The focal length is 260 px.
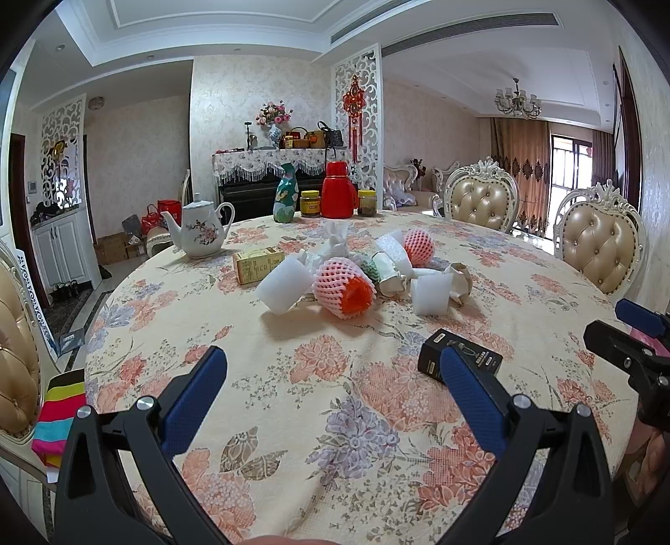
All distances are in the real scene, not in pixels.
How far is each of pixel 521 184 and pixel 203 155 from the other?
571.9 centimetres

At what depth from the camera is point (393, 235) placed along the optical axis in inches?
19.57

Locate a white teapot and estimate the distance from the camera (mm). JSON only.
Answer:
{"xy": [196, 231], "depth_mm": 577}

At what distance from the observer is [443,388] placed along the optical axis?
0.235 m

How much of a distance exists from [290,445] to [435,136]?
490.2cm

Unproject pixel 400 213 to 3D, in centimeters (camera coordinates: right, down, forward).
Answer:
(31.0, -29.6, 117.9)

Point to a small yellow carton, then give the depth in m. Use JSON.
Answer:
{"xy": [256, 265], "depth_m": 0.480}

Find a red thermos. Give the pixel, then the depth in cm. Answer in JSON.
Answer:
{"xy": [337, 191], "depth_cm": 100.4}

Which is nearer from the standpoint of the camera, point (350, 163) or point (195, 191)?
point (195, 191)

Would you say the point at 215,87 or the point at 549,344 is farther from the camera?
the point at 215,87

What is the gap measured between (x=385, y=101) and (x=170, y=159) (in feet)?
10.941

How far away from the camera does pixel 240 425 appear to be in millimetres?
196

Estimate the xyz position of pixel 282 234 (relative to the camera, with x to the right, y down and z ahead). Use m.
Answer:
(-0.170, -0.134, 0.819)

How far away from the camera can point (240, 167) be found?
230.5 cm

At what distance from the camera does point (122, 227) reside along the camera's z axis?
2.829 m

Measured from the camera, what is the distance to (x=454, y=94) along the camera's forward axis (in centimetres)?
344.4

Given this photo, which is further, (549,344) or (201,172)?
(201,172)

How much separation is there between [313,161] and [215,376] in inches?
114.78

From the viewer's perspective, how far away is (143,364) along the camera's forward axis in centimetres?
25.1

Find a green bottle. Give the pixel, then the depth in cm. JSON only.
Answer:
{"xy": [286, 199], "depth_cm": 95.1}

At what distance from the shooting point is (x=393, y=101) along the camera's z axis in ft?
10.822
